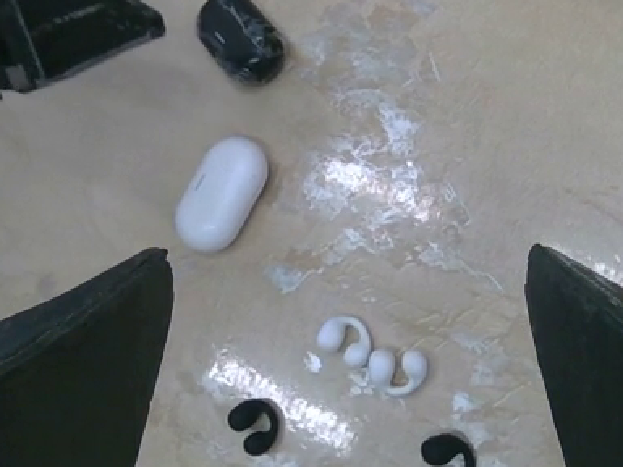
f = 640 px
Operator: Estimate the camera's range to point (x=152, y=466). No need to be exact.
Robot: 35 centimetres
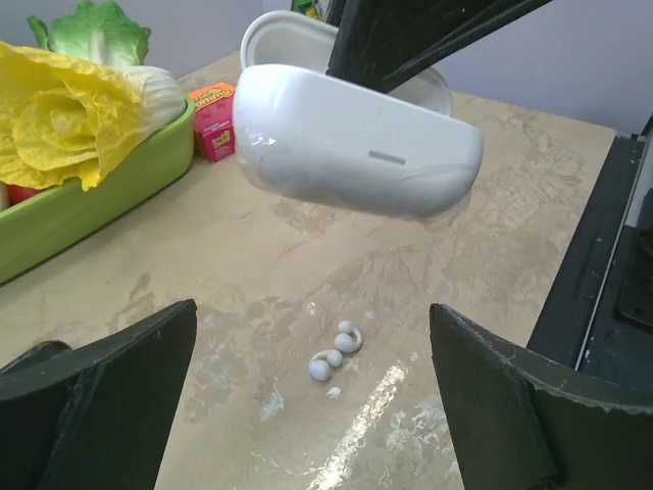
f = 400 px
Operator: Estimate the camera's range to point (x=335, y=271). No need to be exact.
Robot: 39 centimetres
